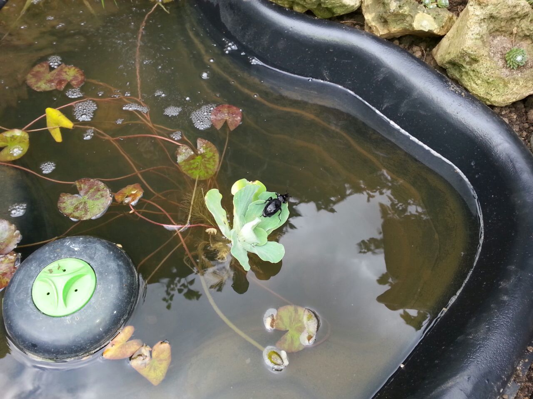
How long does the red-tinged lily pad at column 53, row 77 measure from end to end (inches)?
2.8 inches
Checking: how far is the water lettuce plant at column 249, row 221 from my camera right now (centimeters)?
38.0 centimeters
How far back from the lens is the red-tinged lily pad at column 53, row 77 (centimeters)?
50.5 centimeters
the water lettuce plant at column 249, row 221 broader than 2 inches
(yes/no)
Yes
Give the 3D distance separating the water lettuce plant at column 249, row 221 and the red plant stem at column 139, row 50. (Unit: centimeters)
30.1 centimeters
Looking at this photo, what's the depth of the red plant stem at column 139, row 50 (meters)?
0.538 meters
